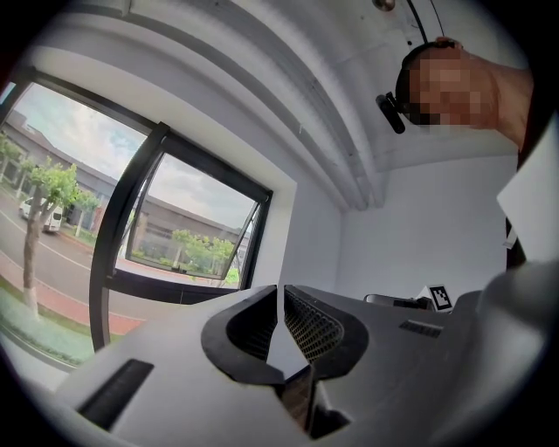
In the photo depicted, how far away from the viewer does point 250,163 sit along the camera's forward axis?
2.701ft

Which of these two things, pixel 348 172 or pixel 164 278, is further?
pixel 348 172

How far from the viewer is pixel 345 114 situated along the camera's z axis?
0.561 meters

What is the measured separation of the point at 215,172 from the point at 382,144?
2.344 m

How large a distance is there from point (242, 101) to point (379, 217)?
70.05 inches

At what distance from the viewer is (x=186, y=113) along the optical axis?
0.472m

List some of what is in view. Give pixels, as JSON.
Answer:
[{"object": "window", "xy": [189, 231]}]

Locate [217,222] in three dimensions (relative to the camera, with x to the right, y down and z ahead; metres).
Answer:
(-0.494, -0.002, 1.003)

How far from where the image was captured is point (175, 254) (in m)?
0.824

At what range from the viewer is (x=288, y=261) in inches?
32.18

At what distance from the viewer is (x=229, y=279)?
3.686 feet

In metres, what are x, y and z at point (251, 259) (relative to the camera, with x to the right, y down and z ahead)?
(-0.199, 0.280, 0.957)

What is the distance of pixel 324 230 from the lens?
4.089 ft

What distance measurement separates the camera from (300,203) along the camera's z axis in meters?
0.958

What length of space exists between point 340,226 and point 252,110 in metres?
1.570

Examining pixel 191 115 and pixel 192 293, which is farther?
pixel 192 293

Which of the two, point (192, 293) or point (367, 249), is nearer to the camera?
point (192, 293)

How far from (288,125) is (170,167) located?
83.2 centimetres
